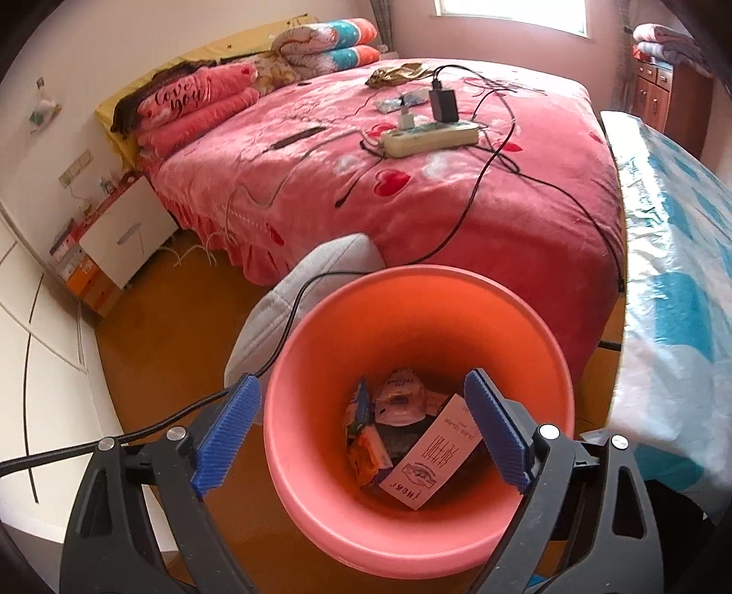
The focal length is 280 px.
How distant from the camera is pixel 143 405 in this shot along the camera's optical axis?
2.498ft

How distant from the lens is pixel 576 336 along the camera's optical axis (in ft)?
0.803

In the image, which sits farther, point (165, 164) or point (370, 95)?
point (165, 164)

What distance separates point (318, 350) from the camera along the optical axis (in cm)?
22.0

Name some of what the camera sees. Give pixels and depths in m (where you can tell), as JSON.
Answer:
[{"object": "white carton", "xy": [434, 456], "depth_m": 0.239}, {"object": "salmon-pink bin", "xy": [320, 366], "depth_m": 0.229}, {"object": "grey cushion", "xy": [320, 269], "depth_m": 0.302}, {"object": "bed", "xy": [297, 183], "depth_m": 0.453}, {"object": "black cable", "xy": [293, 315]}, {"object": "cream power strip", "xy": [430, 134], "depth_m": 0.390}]

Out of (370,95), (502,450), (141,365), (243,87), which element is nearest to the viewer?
(502,450)

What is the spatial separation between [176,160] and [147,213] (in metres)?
0.439

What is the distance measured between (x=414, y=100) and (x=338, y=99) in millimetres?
318

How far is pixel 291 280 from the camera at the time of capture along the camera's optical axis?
0.937ft

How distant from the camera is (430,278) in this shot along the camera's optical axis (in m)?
0.218

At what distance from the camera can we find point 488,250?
28.3 cm

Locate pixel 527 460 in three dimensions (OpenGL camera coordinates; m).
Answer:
(0.048, -0.047, -0.060)

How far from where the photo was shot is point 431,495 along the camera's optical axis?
22.6 centimetres

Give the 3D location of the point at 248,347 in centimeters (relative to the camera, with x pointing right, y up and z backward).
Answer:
(-11.2, -4.8, -25.9)

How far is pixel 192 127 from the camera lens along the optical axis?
96.7cm

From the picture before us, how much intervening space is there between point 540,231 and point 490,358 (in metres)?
0.146

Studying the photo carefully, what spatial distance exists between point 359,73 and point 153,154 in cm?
114.2
